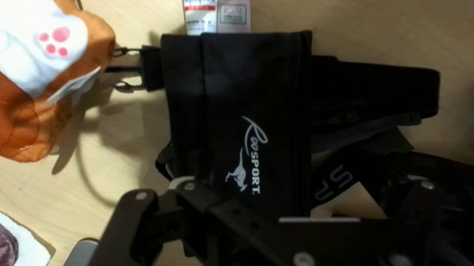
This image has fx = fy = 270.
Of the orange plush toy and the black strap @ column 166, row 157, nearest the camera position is the orange plush toy.
